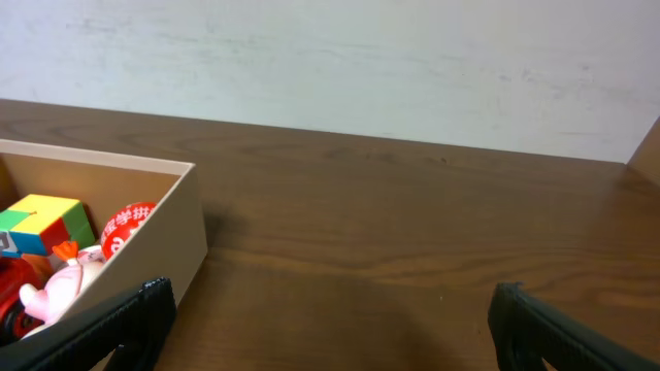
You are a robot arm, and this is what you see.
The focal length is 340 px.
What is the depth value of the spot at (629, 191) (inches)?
20.1

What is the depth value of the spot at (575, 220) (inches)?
17.2

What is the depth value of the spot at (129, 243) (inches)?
8.2

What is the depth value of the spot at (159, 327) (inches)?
3.5

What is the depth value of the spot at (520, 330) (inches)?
3.2

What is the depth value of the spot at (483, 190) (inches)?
19.2

